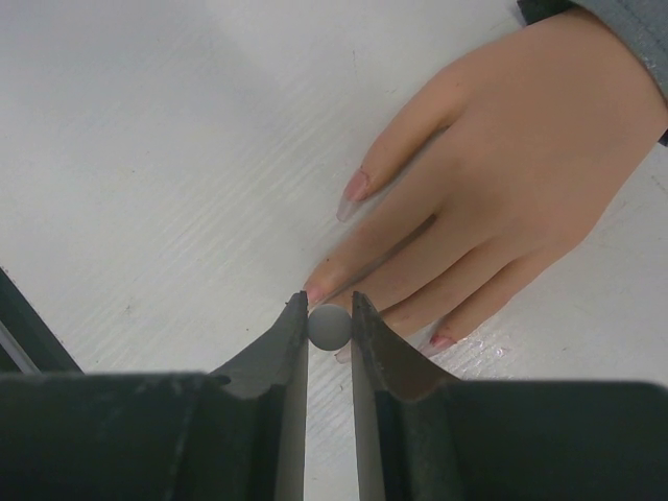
Of the spot at pixel (618, 328) and the spot at pixel (125, 273), the one farther from the camera is the spot at pixel (125, 273).
Between the spot at pixel (351, 271) and the spot at pixel (36, 371), the one that comes first in depth is the spot at pixel (351, 271).
A straight line from the spot at pixel (363, 41) to the spot at pixel (351, 271) would be 10.6 cm long.
